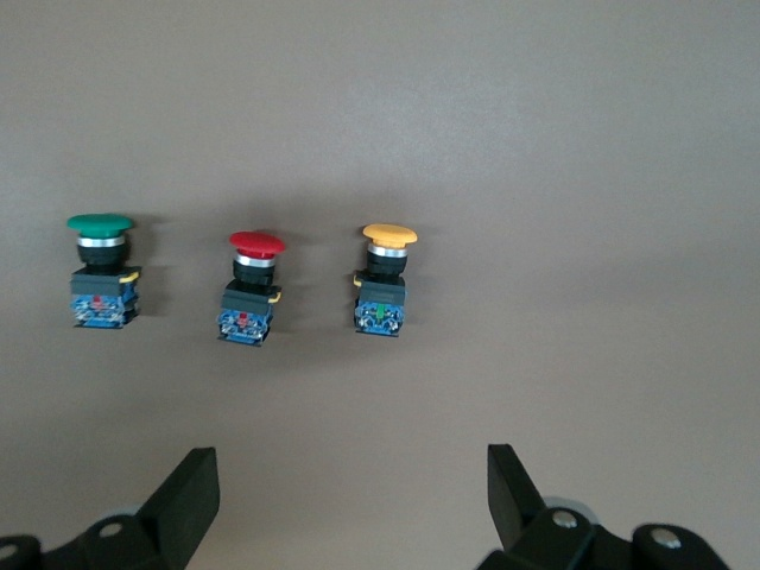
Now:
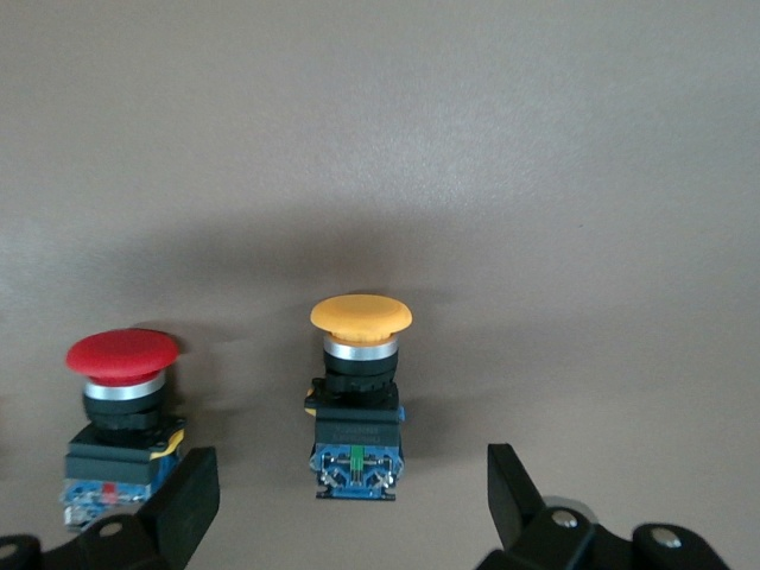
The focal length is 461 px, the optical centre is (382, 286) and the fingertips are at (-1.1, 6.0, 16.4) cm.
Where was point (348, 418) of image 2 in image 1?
[378, 288]
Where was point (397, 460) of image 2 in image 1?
[401, 314]
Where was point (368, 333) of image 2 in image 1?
[395, 241]
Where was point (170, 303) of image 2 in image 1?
[277, 221]
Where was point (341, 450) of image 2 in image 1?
[372, 306]
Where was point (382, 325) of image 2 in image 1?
[403, 238]
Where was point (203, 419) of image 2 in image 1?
[289, 290]
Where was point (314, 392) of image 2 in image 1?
[358, 274]
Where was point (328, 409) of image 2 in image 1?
[367, 282]
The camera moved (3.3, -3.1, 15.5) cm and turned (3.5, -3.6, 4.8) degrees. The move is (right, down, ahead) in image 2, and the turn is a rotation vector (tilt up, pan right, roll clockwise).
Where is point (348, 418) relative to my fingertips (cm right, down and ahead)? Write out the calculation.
Same point in image 1: (378, 288)
Lens distortion: small
Without the rotation = (378, 288) rotated by (-3.5, 3.6, -4.8) degrees = (408, 315)
Disparity in y = 315 − 418 = -103 px
Pixels from centre = 315 − 286 = 29 px
Depth = (focal length × move down − pixels from centre × move ahead) ÷ disparity = (461 × (-3.1) − 29 × 15.5) ÷ (-103) = (-1429.1 − 449.5) ÷ (-103) = -1878.6 ÷ (-103) = 18.2 cm
Right of the camera = (x − centre x) × depth ÷ focal length = (348 − 382) × 18.2 ÷ 461 = -1.3 cm
Down from the camera = (y − centre y) × depth ÷ focal length = (418 − 286) × 18.2 ÷ 461 = 5.2 cm
From the fingertips = (right, down, depth) − fingertips = (-1.3, 5.2, 18.2) − (-1.1, 6.0, 16.4) = (-0.2, -0.8, 1.8) cm
Would the fingertips close on that exact spot? no
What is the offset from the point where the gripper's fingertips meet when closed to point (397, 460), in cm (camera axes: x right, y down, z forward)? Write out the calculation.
Same point in image 1: (401, 314)
Lens distortion: small
Without the rotation = (401, 314) rotated by (-3.5, 3.6, -4.8) degrees = (434, 340)
Disparity in y = 340 − 460 = -120 px
Pixels from centre = 340 − 286 = 54 px
Depth = (focal length × move down − pixels from centre × move ahead) ÷ disparity = (461 × (-3.1) − 54 × 15.5) ÷ (-120) = (-1429.1 − 837) ÷ (-120) = -2266.1 ÷ (-120) = 18.9 cm
Right of the camera = (x − centre x) × depth ÷ focal length = (397 − 382) × 18.9 ÷ 461 = 0.6 cm
Down from the camera = (y − centre y) × depth ÷ focal length = (460 − 286) × 18.9 ÷ 461 = 7.1 cm
From the fingertips = (right, down, depth) − fingertips = (0.6, 7.1, 18.9) − (-1.1, 6.0, 16.4) = (1.7, 1.1, 2.5) cm
Would the fingertips close on that exact spot? no
